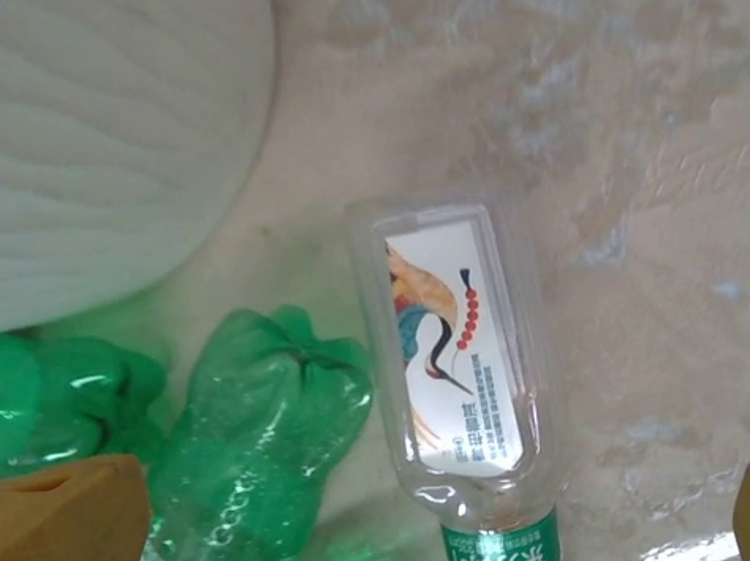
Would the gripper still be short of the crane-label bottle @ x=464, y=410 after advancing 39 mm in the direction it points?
Yes
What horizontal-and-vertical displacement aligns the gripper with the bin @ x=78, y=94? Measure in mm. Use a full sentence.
Depth aside, aligning with the bin @ x=78, y=94 needs a move of 85 mm to the left and 42 mm up.
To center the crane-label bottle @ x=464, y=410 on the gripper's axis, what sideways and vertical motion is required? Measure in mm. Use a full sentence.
The sideways and vertical offset from the gripper's axis to the crane-label bottle @ x=464, y=410 is 7 mm to the right and 49 mm down.
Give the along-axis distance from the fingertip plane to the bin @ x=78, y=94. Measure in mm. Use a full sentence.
To be level with the bin @ x=78, y=94, the gripper must still advance 77 mm.
